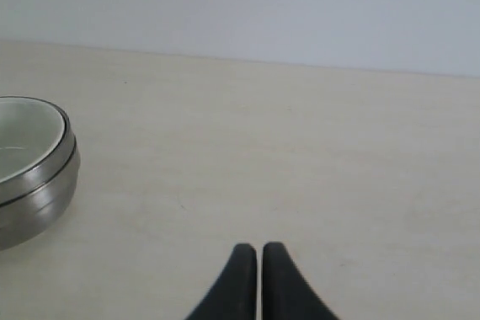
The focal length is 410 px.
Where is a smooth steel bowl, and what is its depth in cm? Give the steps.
Pixel: (43, 134)
Endpoints: (37, 99), (37, 234)
Size in pixels = 234 - 99 = 135 px
Actual size ≈ 11.4 cm
Distance = focal length × actual size / size in pixels = 410 × 11.4 / 135 = 34.6 cm
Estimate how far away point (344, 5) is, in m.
0.600
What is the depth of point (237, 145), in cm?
47.1
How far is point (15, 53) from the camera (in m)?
0.653
